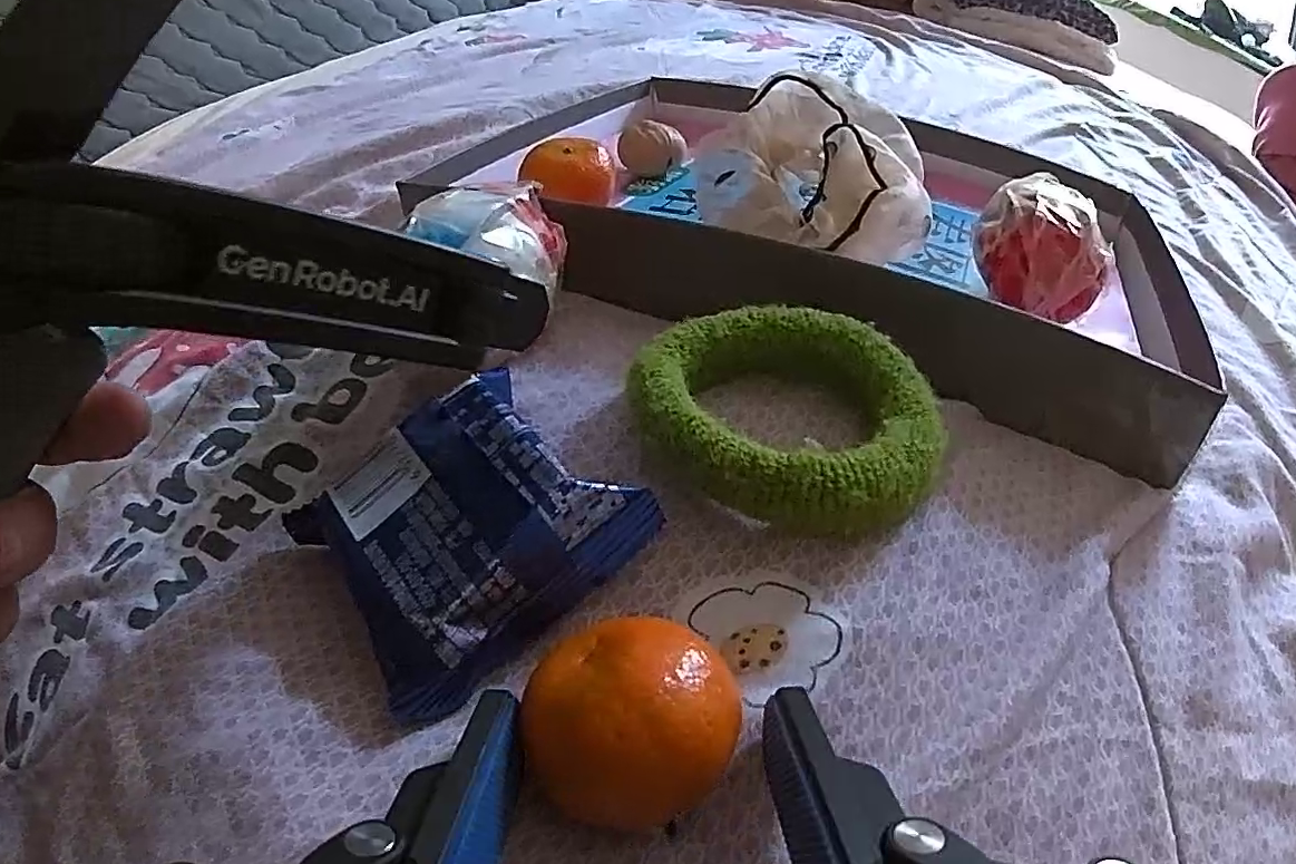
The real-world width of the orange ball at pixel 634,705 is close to 3.8 centimetres.
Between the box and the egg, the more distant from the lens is the egg.
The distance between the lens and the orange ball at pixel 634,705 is 10.3 centimetres.
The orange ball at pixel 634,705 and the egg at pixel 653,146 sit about 27.9 centimetres from each other.
